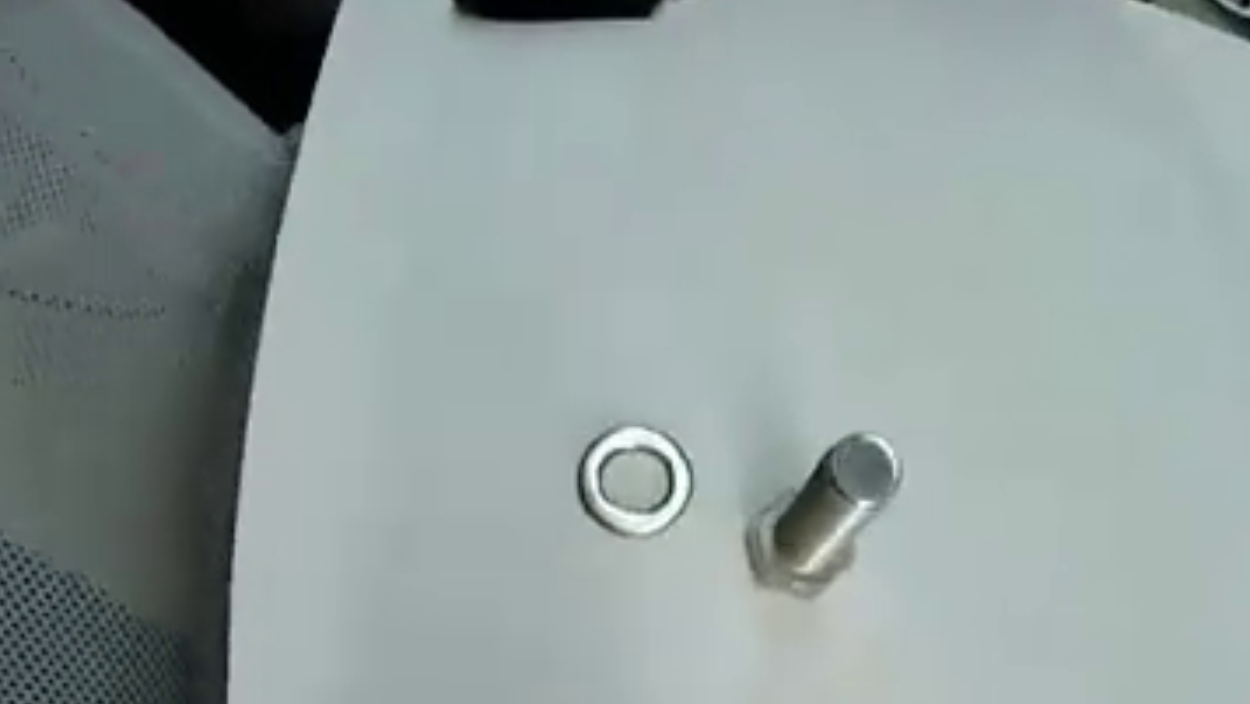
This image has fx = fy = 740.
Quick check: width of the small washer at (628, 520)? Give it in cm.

Roughly 3.6 centimeters.

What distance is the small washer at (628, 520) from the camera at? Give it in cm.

Roughly 23.0 centimeters.

